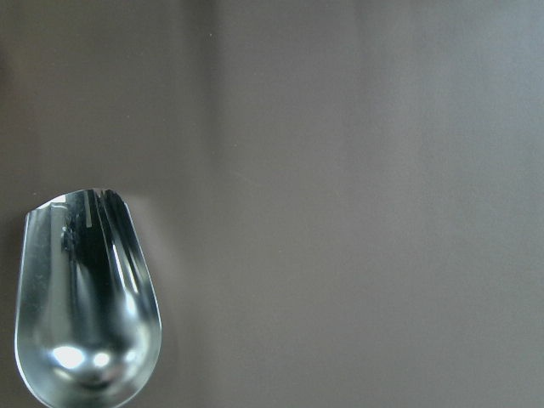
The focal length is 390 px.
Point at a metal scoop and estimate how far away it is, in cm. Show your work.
Position in the image: (87, 326)
Edge pixels: (18, 298), (155, 298)
Apparent size = 155 - 18 = 137 px
Actual size ≈ 8.8 cm
Distance from the camera = focal length * actual size / apparent size = 390 * 8.8 / 137 = 25.1 cm
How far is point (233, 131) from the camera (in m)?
0.287
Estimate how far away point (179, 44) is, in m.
0.281
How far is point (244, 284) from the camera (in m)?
0.297
